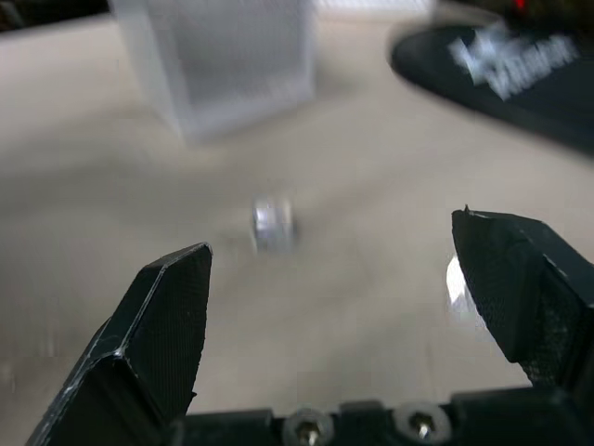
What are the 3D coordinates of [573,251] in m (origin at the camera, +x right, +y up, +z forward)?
(0.052, -0.005, 0.066)

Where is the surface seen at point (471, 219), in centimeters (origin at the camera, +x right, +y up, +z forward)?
(4.5, 0.1, 9.1)

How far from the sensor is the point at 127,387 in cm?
6.1

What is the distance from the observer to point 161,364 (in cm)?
6.9

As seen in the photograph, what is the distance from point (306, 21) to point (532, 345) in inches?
14.43

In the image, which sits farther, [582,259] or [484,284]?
[484,284]

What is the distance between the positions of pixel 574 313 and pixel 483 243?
0.092 feet

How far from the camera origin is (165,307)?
0.238 feet

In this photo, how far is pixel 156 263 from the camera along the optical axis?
0.079m

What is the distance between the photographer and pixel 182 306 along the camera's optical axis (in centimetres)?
8.0

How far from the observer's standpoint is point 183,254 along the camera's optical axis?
0.087 metres

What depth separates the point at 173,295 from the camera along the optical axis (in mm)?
77

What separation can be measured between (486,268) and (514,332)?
0.016 m

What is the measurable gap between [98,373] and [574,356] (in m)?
0.077

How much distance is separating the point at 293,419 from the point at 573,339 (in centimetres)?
4.7

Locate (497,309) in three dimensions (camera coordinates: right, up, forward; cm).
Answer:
(4.5, -1.9, 7.9)

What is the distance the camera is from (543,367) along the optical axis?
0.218 ft

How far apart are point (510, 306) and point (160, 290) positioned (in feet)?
0.232

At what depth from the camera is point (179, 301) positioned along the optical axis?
79 millimetres
